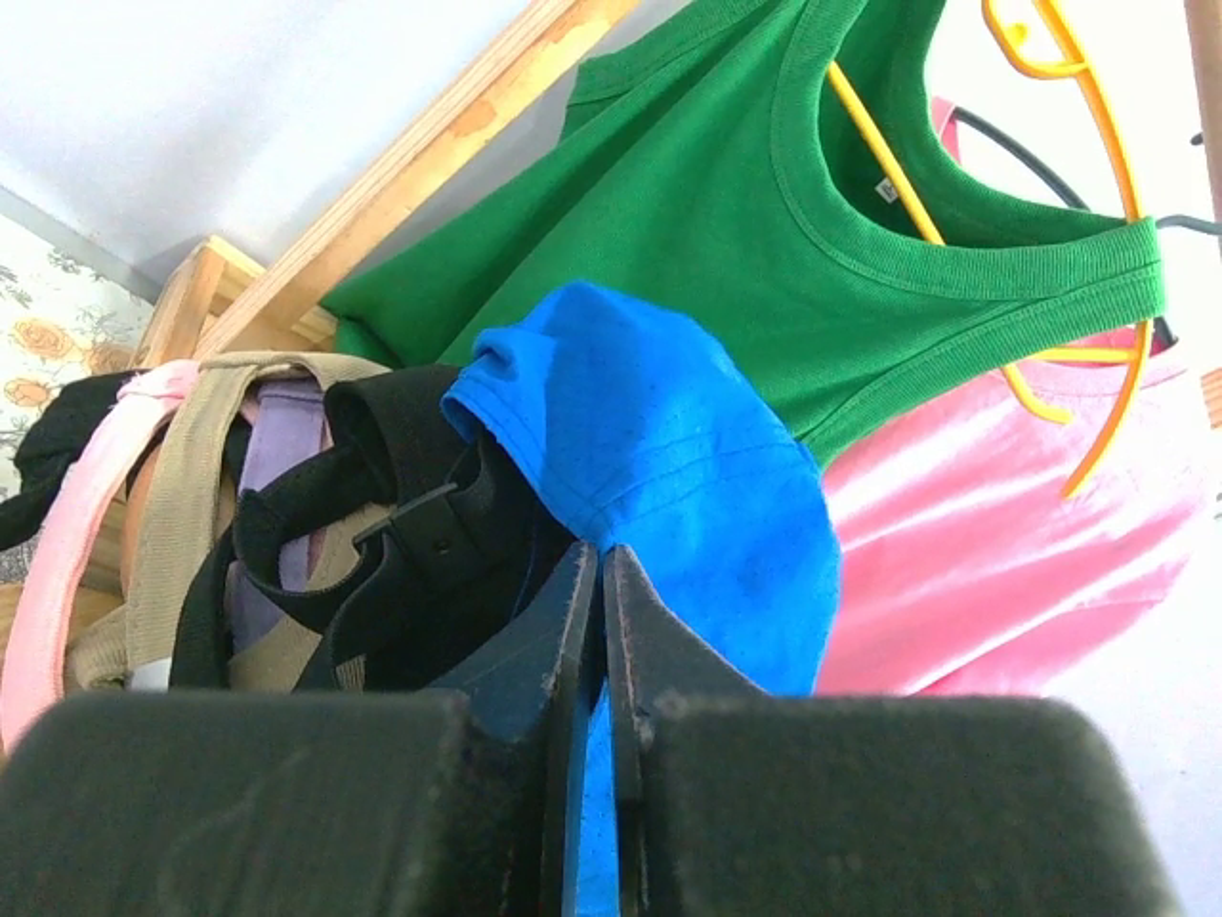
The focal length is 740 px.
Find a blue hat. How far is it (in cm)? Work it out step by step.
Location: (659, 449)
Opposite edges: (513, 327), (837, 598)
Size in the image = sqrt((837 - 513)^2 + (598 - 327)^2) = 422 px
Real size: about 10.0 cm
Depth = focal length * real size / size in the image = 740 * 10.0 / 422 = 17.5 cm
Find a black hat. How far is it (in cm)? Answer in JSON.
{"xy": [411, 545], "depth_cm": 15.9}
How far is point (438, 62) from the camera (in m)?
0.419
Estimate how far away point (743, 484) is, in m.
0.168
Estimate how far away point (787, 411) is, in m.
0.384
